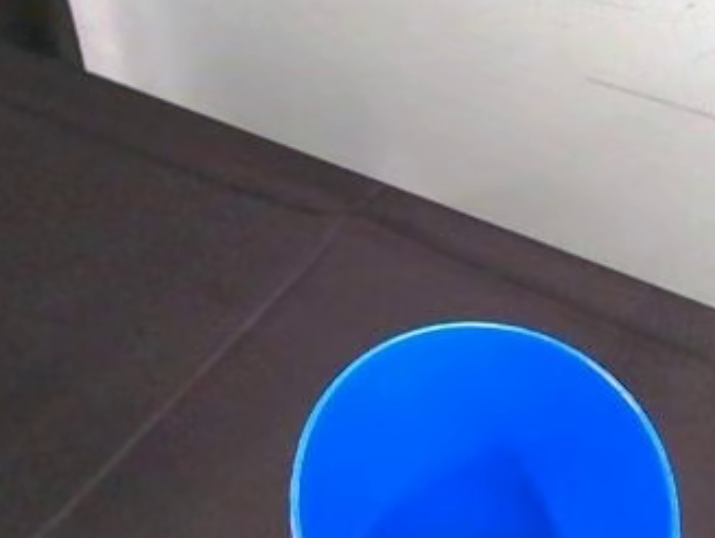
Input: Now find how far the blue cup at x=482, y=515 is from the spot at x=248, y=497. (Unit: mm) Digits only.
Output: 182
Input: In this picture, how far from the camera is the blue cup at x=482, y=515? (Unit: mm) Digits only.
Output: 182
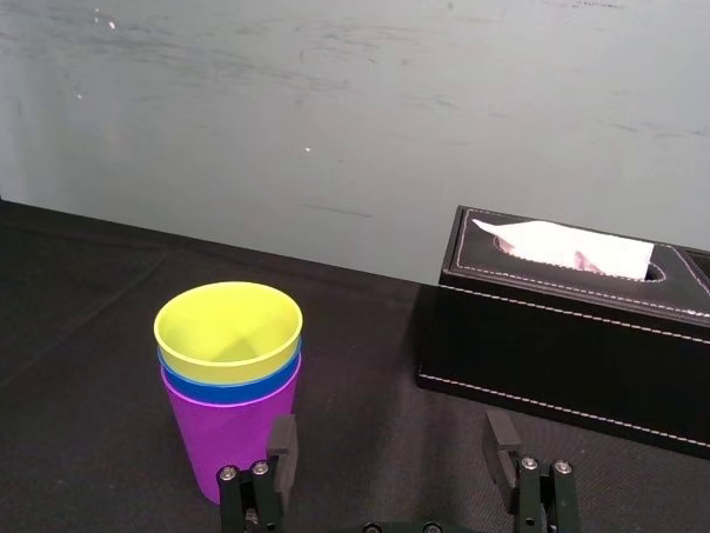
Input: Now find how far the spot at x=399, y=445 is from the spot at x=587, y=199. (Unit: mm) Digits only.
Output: 493
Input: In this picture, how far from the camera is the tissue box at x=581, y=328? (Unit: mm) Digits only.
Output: 274
